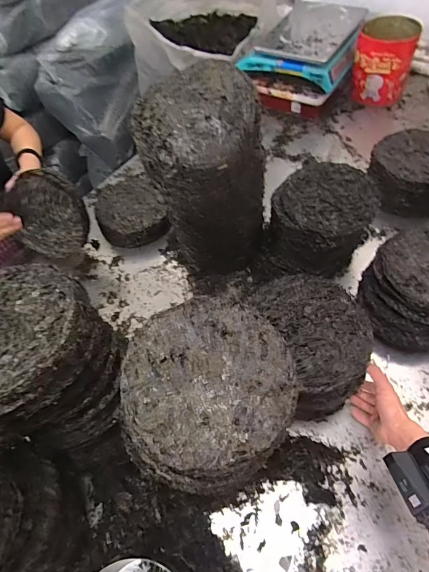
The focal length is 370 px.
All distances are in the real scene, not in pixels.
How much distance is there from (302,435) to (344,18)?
49.22 inches

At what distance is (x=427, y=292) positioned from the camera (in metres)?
0.697

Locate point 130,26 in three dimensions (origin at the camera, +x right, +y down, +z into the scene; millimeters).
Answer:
(-310, -962, 1397)

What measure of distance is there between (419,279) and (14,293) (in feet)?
2.266

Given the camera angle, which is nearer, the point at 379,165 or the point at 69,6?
the point at 379,165

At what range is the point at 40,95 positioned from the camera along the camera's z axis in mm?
1629

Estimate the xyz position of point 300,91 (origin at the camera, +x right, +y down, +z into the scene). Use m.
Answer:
(0.272, -0.614, 1.190)

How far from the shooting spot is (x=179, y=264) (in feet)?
3.054

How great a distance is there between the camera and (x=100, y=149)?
67.56 inches

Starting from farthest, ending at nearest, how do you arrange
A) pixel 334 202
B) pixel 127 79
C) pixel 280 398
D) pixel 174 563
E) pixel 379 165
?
pixel 127 79, pixel 379 165, pixel 334 202, pixel 174 563, pixel 280 398

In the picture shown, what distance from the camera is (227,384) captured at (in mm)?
431

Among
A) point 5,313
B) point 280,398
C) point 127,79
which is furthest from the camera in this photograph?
point 127,79

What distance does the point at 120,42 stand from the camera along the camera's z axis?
1.687 meters

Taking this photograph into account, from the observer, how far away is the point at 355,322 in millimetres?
591

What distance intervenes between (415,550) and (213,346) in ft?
1.528

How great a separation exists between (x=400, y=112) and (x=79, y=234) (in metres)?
1.068

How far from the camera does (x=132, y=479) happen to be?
63.8 centimetres

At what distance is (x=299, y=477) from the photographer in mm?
630

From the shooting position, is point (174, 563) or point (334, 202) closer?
point (174, 563)

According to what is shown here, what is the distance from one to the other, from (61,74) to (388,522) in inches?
70.83

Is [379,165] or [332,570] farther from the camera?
[379,165]

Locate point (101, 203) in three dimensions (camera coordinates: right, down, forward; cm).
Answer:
(-29.8, -21.8, 99.2)

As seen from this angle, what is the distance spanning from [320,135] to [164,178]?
0.757m
